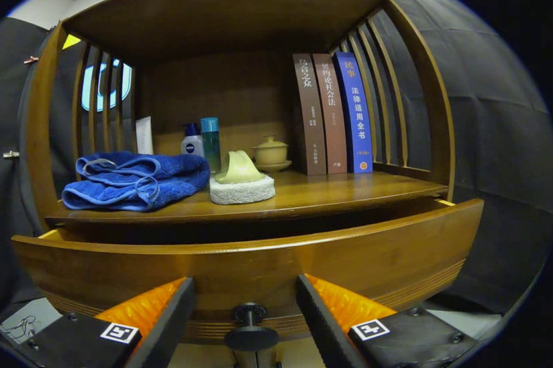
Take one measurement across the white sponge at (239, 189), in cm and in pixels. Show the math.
Physical size: about 6.9 cm
Opposite edges: (209, 191), (273, 188)
Apparent size = sqrt((273 - 209)^2 + (191 - 188)^2) = 64 px
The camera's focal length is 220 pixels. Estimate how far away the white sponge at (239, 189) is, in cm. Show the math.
Distance from the camera = focal length * physical size / apparent size = 220 * 6.9 / 64 = 23.7 cm
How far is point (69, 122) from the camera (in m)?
0.761
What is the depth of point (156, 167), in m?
0.245
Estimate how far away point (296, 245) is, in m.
0.139
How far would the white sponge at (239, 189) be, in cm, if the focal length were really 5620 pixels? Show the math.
Distance from the camera = focal length * physical size / apparent size = 5620 * 6.9 / 64 = 605.9 cm
